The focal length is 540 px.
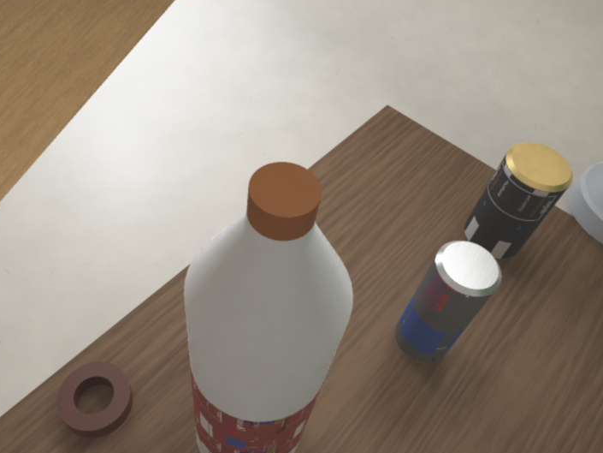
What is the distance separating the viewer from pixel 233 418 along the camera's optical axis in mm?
319

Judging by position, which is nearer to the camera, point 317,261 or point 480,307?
point 317,261

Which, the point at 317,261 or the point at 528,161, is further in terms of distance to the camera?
the point at 528,161

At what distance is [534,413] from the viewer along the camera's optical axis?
0.508 m

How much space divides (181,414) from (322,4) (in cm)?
69.2

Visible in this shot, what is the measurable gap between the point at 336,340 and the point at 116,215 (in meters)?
0.389

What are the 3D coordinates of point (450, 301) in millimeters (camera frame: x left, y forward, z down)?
(-118, 434, 60)

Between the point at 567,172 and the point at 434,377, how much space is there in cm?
23.5

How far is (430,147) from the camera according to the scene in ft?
2.335

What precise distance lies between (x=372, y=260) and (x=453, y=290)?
0.172 m

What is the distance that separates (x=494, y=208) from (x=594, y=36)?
0.566m

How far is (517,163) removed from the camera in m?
0.531

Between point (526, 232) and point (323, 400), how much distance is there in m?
0.274

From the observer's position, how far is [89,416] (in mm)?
436

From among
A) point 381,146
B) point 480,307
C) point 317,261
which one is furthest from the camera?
point 381,146

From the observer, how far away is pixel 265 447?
36.1cm

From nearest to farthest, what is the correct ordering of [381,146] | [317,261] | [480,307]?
1. [317,261]
2. [480,307]
3. [381,146]

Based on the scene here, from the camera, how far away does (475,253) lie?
0.441 meters

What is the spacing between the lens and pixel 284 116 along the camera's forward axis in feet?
2.346

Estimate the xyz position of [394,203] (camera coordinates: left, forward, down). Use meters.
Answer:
(-0.110, 0.645, -0.027)

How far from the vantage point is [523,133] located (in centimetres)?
75.4

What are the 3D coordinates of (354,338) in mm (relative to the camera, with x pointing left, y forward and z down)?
(-52, 530, 109)

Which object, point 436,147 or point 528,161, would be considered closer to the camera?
point 528,161
